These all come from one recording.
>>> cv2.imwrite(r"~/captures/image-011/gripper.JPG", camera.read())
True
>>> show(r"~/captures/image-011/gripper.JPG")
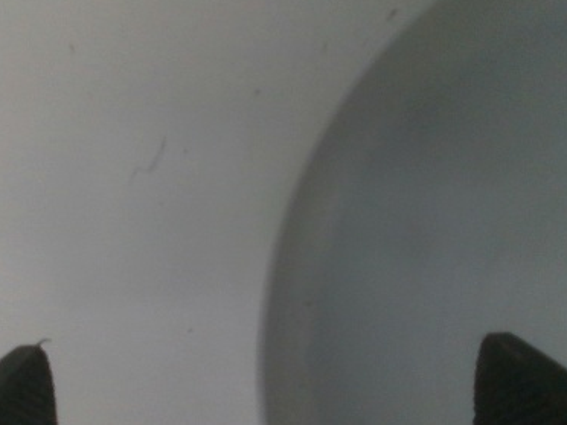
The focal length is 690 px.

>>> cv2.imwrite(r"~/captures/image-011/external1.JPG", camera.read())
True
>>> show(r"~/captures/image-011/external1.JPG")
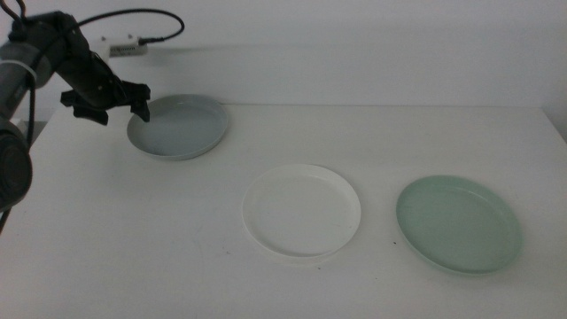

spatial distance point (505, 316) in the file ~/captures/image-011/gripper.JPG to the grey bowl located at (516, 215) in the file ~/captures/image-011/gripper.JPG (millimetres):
23
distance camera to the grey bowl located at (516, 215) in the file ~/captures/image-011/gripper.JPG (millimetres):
163
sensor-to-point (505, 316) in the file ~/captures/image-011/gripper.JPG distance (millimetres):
161
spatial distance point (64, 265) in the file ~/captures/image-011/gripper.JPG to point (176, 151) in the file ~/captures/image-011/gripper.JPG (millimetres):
35
